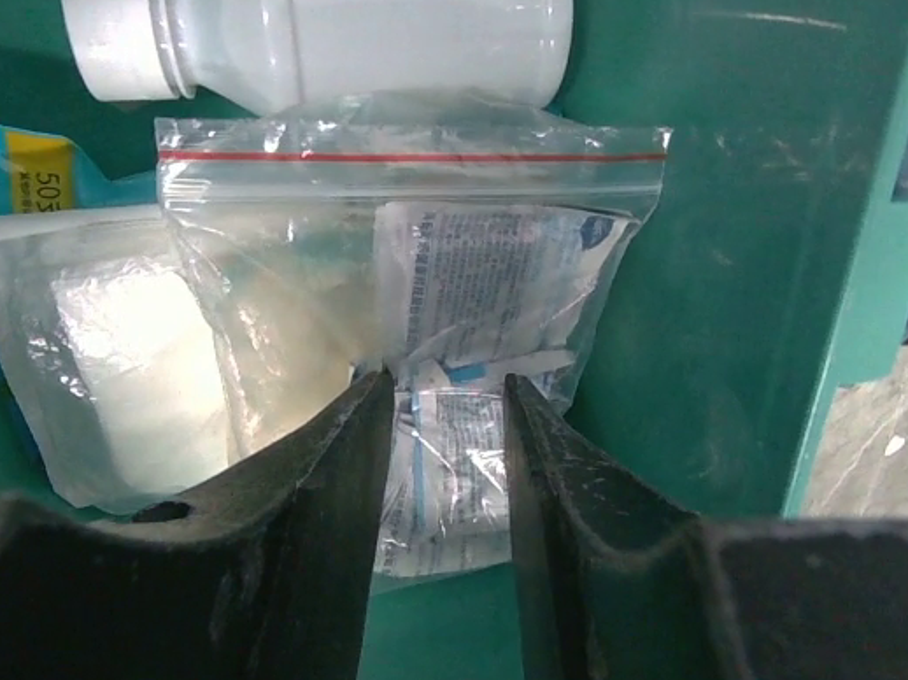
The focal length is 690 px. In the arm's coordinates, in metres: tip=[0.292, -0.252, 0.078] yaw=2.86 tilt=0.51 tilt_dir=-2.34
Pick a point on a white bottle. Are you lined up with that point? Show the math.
White bottle: at (305, 2)
Spot straight below the gripper: (478, 390)
Offset right in the picture ≈ -0.029 m
Offset up in the picture ≈ 0.077 m
Picture right, in the arm's axes = (cos(yaw), sin(yaw)) = (cos(2.86), sin(2.86)) = (-0.961, 0.278)
Picture up, in the arm's axes = (-sin(yaw), cos(yaw)) = (-0.278, -0.961)
Move = offset right · picture right + offset up · picture up = -0.029 · (-0.961, 0.278) + 0.077 · (-0.278, -0.961) = (0.006, -0.082) m
New position = tip + move = (0.292, -0.252) + (0.006, -0.082) = (0.298, -0.334) m
Distance to move = √(0.006² + (-0.082)²) = 0.082 m
Lined up (within 0.02 m)? 0.082 ≥ 0.02, so no
